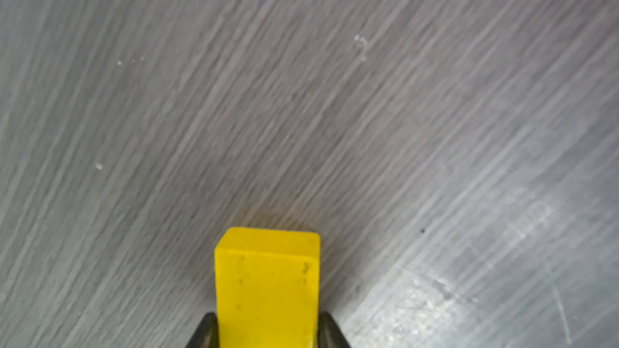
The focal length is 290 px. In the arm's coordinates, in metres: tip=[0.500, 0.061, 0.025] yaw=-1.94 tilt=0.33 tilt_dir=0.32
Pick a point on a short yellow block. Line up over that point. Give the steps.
Short yellow block: pixel (266, 261)
Spot straight below the gripper: (276, 325)
Gap right in the image ≈ -0.002 m
Gap up in the image ≈ 0.026 m
Image right, in the arm's axes = (cos(yaw), sin(yaw)) = (cos(-1.94), sin(-1.94)) = (-0.361, -0.933)
Image up, in the arm's axes = (-sin(yaw), cos(yaw)) = (0.933, -0.361)
Move = gap right * image right + gap up * image up = -0.002 * (-0.361, -0.933) + 0.026 * (0.933, -0.361) = (0.025, -0.008) m
Target = tip + move = (0.500, 0.061) + (0.025, -0.008) = (0.525, 0.053) m
Length of the move = sqrt(0.025^2 + (-0.008)^2) = 0.026 m
Lined up before moving (within 0.02 m)? 0.026 >= 0.02, so no
